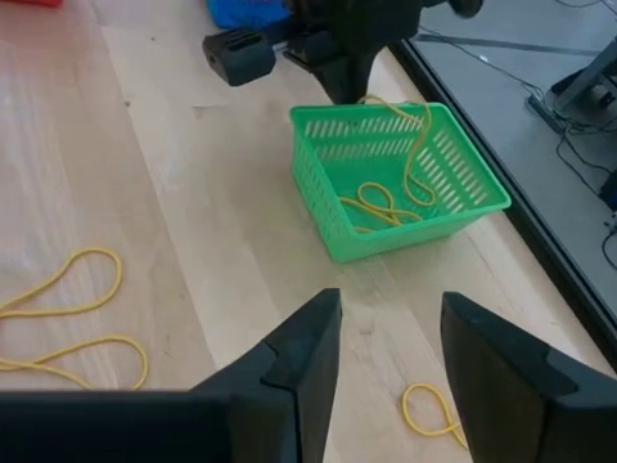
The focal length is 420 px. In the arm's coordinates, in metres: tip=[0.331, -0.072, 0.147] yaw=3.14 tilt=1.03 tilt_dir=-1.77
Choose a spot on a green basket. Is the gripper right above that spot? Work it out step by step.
Green basket: pixel (356, 136)
Where the gripper would land: (283, 430)
Error right in the image ≈ 0.032 m
Error up in the image ≈ 0.216 m
Image right, in the arm's axes = (cos(yaw), sin(yaw)) = (cos(3.14), sin(3.14)) = (-1.000, 0.002)
Image up, in the arm's axes = (-sin(yaw), cos(yaw)) = (-0.002, -1.000)
Move = error right × image right + error up × image up = 0.032 × (-1.000, 0.002) + 0.216 × (-0.002, -1.000) = (-0.032, -0.216) m
New position = tip + move = (0.331, -0.072) + (-0.032, -0.216) = (0.299, -0.288) m
Length of the move = √((-0.032)² + (-0.216)²) = 0.218 m
Lined up (within 0.02 m)? 0.218 ≥ 0.02, so no
